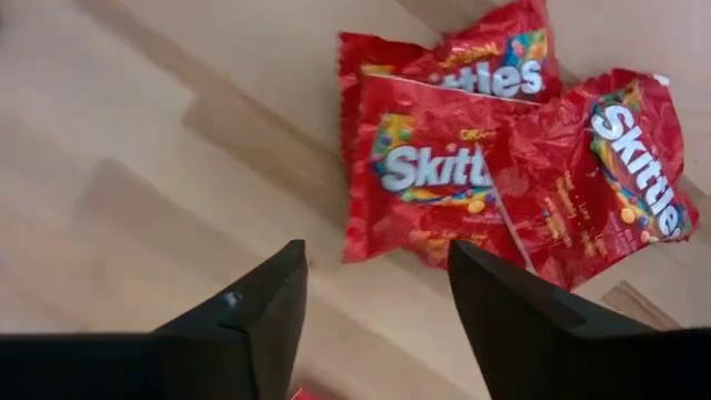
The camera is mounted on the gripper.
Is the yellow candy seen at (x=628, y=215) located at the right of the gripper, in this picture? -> Yes.
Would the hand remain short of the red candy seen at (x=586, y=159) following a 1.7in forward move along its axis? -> No.
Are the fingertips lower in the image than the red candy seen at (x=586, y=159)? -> Yes.
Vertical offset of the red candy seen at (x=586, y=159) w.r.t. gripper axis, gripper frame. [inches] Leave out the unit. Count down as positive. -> -1
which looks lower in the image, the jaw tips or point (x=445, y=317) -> Point (x=445, y=317).
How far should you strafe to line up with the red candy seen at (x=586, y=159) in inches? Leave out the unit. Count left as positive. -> -3
